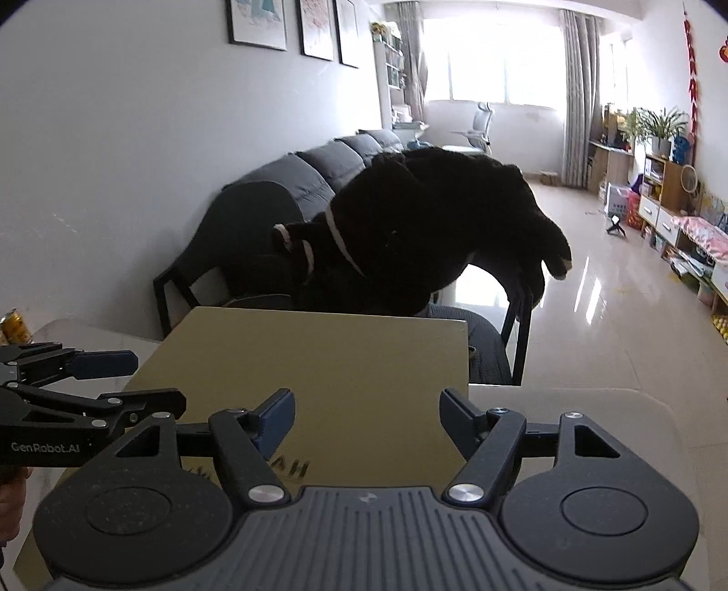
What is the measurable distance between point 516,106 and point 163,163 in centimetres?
427.4

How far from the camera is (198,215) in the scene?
3.634 feet

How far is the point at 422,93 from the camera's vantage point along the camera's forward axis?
3.708m

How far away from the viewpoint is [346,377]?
18.0cm

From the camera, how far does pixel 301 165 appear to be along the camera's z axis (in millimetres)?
1527

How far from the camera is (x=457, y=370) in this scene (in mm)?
178

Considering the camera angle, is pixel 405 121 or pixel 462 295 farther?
pixel 405 121

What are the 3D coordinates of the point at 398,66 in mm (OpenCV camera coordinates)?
(387, -2985, 3278)

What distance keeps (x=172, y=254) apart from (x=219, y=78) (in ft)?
2.466

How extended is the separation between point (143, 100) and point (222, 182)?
1.664ft

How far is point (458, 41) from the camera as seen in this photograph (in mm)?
3187

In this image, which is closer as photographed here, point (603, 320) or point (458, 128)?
point (603, 320)

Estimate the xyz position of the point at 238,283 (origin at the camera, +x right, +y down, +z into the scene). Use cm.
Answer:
(-48.3, -11.7, 121.7)

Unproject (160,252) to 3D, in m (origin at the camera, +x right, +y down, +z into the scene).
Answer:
(-0.674, -0.201, 0.954)

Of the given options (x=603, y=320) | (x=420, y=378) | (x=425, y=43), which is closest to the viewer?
(x=420, y=378)

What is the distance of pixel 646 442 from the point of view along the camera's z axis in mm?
234

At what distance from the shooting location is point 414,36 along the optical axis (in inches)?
125.72

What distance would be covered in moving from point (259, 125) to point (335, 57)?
3.973 feet

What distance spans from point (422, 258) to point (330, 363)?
0.619 m

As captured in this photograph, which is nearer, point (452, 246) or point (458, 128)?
point (452, 246)

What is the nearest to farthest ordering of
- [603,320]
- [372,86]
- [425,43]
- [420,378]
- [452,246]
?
1. [420,378]
2. [452,246]
3. [603,320]
4. [372,86]
5. [425,43]

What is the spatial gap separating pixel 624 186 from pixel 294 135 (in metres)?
3.330

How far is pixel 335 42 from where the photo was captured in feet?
6.294
